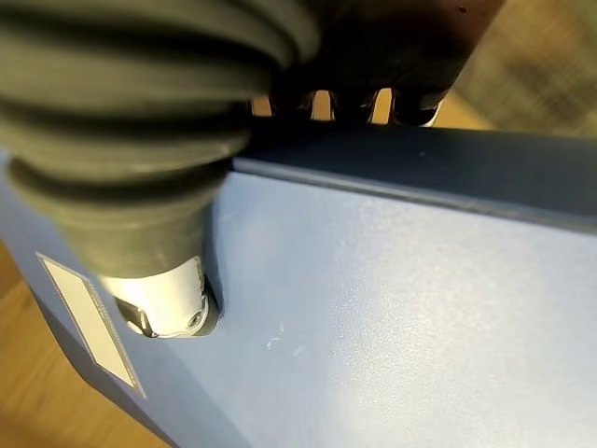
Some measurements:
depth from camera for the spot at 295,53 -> roughly 6.6 cm
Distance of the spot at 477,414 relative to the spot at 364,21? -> roughly 11.1 cm
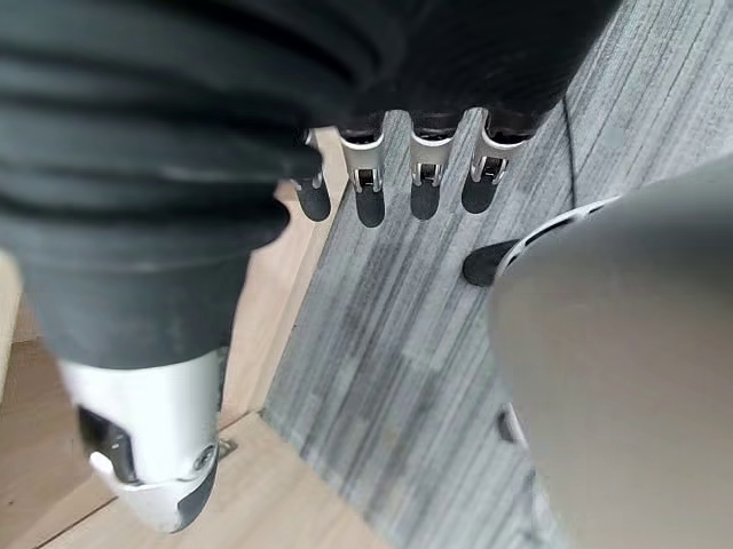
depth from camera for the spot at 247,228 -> roughly 6.1 cm
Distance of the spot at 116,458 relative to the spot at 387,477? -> roughly 71.3 cm
